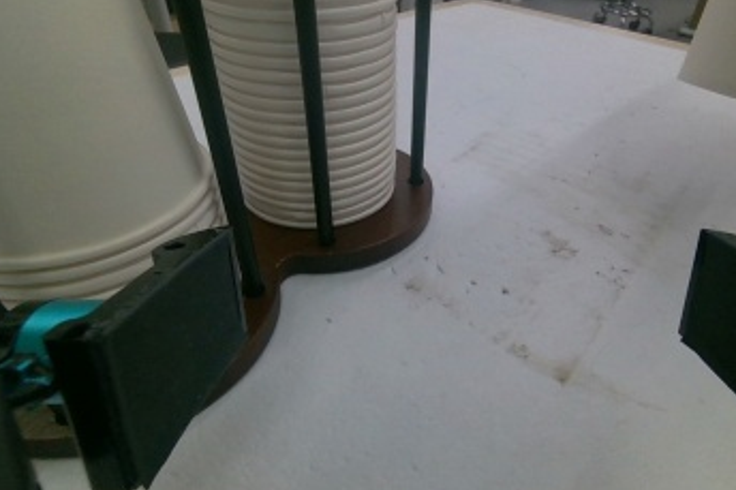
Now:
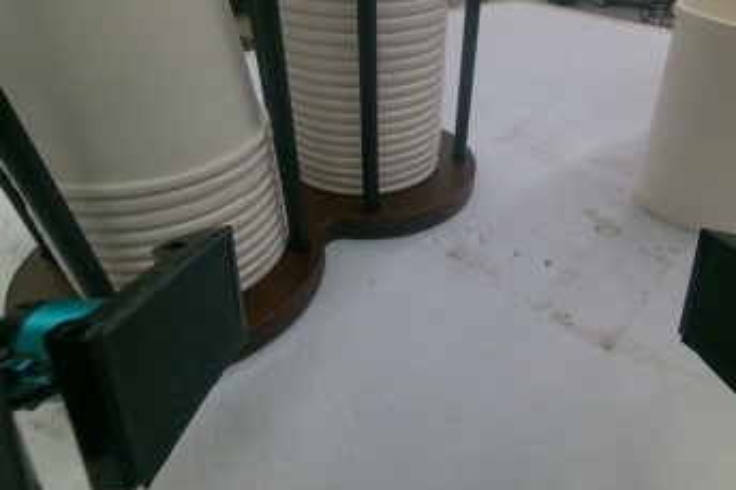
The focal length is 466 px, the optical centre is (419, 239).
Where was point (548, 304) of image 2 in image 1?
[505, 336]
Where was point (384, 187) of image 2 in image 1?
[338, 219]
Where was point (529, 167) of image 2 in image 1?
[487, 187]
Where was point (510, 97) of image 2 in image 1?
[468, 109]
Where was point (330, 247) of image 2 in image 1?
[286, 284]
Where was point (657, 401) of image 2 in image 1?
[610, 433]
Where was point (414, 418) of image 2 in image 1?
[371, 468]
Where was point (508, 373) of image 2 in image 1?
[465, 413]
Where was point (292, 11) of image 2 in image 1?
[233, 50]
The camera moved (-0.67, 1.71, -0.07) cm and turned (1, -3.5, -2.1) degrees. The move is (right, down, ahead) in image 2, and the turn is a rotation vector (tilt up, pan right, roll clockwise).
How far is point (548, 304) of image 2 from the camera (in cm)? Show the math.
In image 1: (505, 336)
Lens distortion: small
Without the rotation = (505, 336) rotated by (-1, 3.5, 2.1) degrees = (531, 350)
Disparity in y = 350 - 304 = 46 px
Pixels from centre = 350 - 239 = 111 px
Depth = (focal length × move down - pixels from centre × move ahead) / disparity = (466 × 1.71 - 111 × (-0.07)) / 46 = (796.86 - (-7.77)) / 46 = 804.63 / 46 = 17.5 cm
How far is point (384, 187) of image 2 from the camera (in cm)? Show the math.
In image 1: (338, 219)
Lens distortion: small
Without the rotation = (338, 219) rotated by (-1, 3.5, 2.1) degrees = (368, 225)
Disparity in y = 225 - 187 = 38 px
Pixels from centre = 225 - 239 = -14 px
Depth = (focal length × move down - pixels from centre × move ahead) / disparity = (466 × 1.71 - (-14) × (-0.07)) / 38 = (796.86 - 0.98) / 38 = 795.88 / 38 = 20.9 cm
